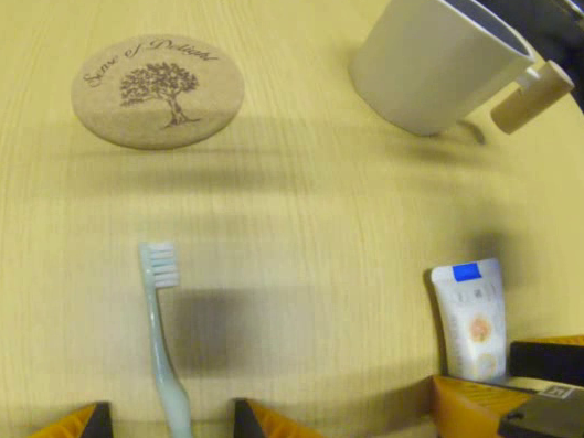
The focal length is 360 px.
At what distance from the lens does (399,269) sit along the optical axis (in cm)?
17.1

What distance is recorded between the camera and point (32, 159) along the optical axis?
130 mm

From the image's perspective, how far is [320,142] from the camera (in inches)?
7.10

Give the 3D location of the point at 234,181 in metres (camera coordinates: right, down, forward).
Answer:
(-0.025, -0.019, 0.157)

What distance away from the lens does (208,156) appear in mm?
158

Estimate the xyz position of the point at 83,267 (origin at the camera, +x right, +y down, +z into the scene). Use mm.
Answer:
(-85, 22, 123)

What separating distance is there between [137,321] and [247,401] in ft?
0.196

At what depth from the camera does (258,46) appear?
195 mm

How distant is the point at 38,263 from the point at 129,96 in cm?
10.3

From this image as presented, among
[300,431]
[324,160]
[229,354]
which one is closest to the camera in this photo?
[300,431]

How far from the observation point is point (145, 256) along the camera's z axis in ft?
0.435

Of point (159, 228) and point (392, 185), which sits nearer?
point (159, 228)

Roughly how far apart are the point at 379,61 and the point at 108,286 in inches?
7.80

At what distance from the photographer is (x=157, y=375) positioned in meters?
0.116

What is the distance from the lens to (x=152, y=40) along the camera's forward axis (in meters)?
0.172

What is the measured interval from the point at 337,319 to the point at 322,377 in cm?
3.0

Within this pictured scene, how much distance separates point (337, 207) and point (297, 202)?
0.021 m

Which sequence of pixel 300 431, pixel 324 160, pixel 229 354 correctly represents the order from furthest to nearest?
pixel 324 160 > pixel 229 354 > pixel 300 431

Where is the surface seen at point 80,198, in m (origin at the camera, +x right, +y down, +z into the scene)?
(-0.091, -0.013, 0.132)

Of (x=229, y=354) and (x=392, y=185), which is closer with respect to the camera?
(x=229, y=354)

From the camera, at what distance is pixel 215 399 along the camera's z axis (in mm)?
123

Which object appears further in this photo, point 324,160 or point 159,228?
point 324,160

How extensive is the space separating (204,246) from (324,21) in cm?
21.4
